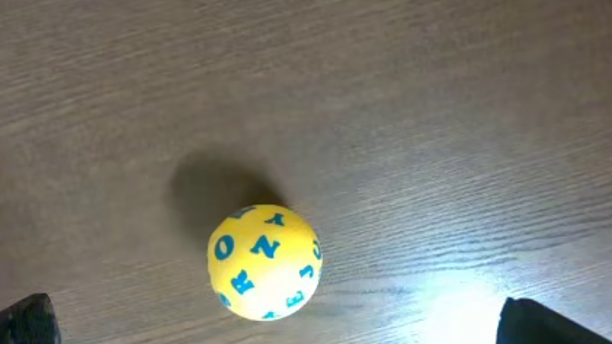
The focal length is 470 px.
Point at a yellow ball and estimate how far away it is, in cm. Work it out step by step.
Pixel: (263, 246)
Edges: (265, 205), (265, 320)
Size in pixels = 320 − 205 = 115 px
Actual size ≈ 6.1 cm
Distance = focal length × actual size / size in pixels = 470 × 6.1 / 115 = 24.9 cm
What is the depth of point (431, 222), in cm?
31.5
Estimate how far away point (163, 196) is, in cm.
30.0
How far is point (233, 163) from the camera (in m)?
0.301
